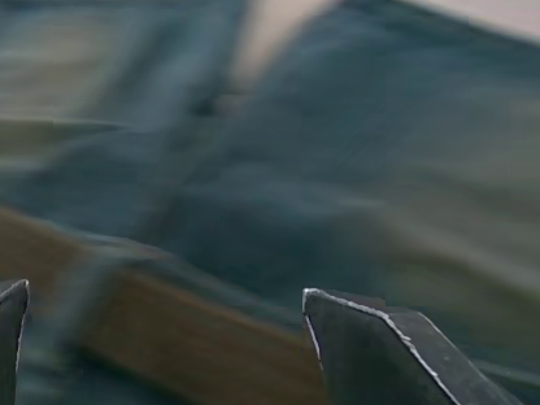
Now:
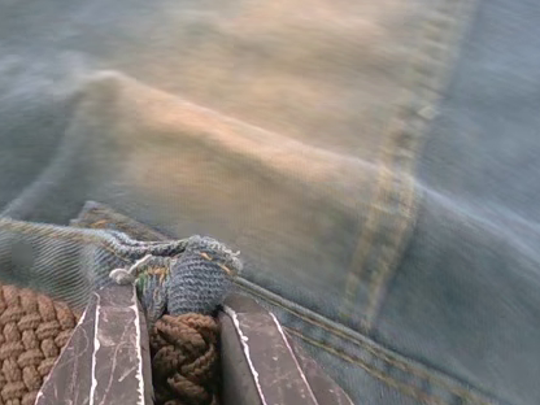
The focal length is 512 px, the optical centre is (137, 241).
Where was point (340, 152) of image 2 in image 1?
[500, 263]
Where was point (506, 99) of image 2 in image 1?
out of view
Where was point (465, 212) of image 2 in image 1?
out of view
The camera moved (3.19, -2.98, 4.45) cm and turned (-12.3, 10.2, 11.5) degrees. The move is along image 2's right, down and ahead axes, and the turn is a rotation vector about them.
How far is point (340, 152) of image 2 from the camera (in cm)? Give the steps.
Same point in image 1: (500, 263)
Lens distortion: too large to triangulate
Depth ≈ 15.9 cm
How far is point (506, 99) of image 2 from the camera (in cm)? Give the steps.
Same point in image 1: out of view, so can't triangulate
Depth ≈ 16.7 cm
